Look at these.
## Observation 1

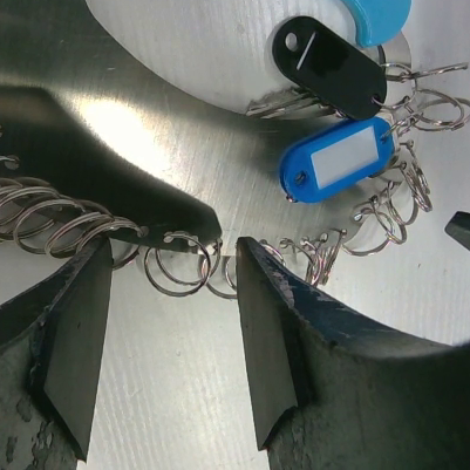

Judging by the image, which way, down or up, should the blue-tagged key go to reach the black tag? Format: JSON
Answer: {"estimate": "up"}
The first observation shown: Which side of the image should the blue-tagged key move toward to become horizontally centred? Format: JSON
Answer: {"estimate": "left"}
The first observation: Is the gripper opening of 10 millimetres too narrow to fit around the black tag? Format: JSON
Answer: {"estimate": true}
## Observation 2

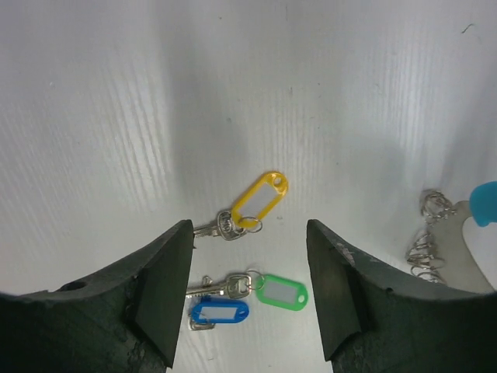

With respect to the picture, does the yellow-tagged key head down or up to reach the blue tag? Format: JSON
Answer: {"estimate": "down"}
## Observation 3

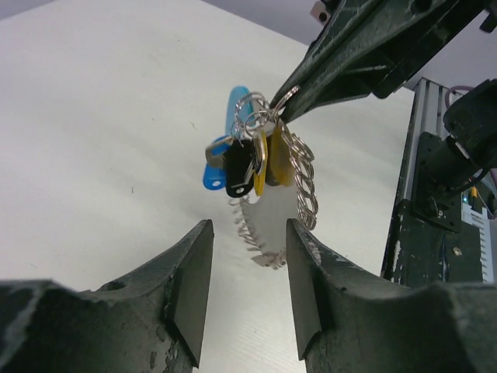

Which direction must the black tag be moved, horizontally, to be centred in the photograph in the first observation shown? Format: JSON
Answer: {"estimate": "left"}
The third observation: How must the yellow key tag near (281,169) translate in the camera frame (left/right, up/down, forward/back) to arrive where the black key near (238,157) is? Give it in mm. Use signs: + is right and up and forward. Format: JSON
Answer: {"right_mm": -25, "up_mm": 8, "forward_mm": 12}
